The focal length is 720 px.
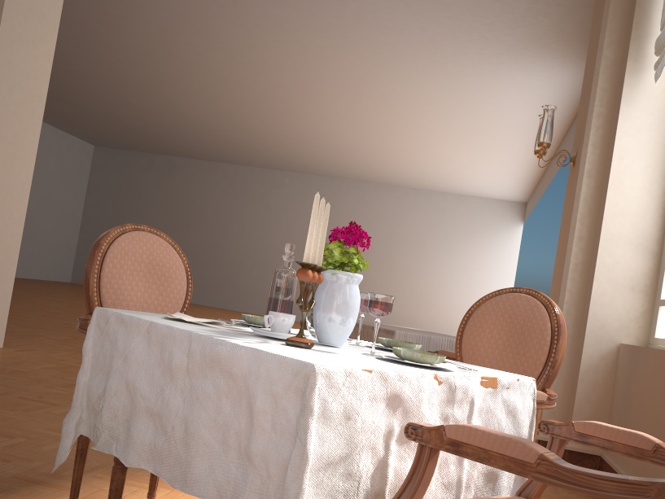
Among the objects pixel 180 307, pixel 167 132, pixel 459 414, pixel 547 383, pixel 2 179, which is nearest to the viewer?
pixel 459 414

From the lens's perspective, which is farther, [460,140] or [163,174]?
[163,174]

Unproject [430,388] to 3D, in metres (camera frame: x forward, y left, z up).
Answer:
(1.44, -0.20, -0.28)

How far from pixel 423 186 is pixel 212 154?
221 inches

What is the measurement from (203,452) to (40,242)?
62.8ft

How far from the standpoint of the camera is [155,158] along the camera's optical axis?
20.6 meters

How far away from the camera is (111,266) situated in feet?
7.46

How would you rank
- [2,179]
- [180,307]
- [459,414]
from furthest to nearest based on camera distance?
[2,179] → [180,307] → [459,414]

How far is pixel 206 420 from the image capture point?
1370 millimetres

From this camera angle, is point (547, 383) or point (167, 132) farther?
point (167, 132)

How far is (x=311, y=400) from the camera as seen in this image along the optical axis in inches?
47.2

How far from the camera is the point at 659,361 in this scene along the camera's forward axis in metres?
3.31

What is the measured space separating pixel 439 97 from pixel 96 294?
9264mm

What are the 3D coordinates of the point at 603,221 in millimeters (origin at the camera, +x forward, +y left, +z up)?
(4269, -1599, 167)

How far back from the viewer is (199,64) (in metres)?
11.2

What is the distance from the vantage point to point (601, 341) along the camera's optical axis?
4.21 metres

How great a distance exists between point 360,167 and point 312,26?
8699mm

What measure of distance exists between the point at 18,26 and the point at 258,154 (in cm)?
1280

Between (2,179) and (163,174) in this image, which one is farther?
(163,174)

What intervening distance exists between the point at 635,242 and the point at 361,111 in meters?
8.57

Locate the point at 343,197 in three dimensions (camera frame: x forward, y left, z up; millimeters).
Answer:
(19510, -285, 1398)

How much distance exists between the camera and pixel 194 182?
2032 centimetres

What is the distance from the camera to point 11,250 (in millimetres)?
5498
